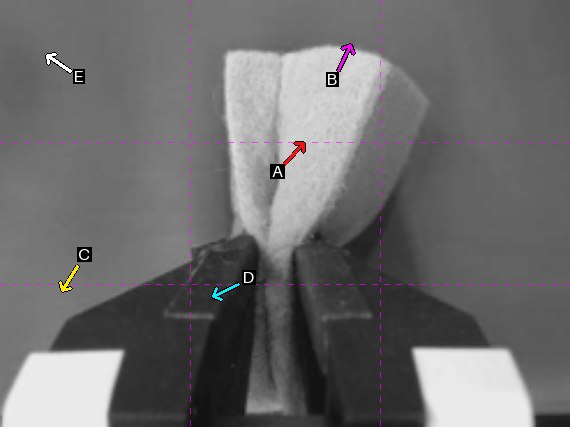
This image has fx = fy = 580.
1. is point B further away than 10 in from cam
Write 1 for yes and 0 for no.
0
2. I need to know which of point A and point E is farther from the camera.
point E
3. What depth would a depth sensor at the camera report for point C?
around 7.3 in
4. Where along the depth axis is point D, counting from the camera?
around 3.7 in
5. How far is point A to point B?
around 2.4 in
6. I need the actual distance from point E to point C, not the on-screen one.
around 3.3 in
